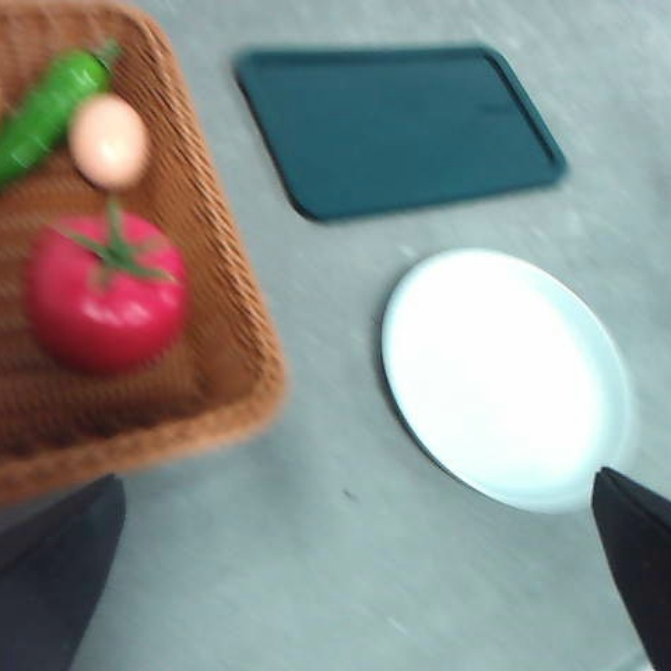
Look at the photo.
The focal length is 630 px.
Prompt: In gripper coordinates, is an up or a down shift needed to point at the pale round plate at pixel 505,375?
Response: down

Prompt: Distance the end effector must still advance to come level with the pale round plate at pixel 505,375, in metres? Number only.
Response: 0.307

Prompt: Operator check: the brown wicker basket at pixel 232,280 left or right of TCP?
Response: left

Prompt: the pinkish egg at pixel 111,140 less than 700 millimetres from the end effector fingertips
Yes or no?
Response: Yes

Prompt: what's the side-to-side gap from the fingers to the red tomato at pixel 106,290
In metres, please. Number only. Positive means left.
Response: 0.122

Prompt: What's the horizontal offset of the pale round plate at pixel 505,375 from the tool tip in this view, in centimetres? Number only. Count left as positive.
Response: -10.1

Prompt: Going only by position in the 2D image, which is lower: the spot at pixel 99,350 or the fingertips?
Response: The fingertips

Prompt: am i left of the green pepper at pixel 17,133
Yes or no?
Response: No

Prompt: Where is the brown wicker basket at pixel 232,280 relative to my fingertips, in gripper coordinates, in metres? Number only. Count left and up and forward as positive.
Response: 0.071, -0.022, 0.231

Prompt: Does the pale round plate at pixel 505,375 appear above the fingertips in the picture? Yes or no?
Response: Yes

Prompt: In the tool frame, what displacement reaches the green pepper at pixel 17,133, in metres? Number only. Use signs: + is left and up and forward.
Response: 0.201, 0.052, 0.285

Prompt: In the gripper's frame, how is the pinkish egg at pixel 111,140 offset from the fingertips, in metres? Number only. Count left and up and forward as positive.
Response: 0.149, 0.047, 0.290

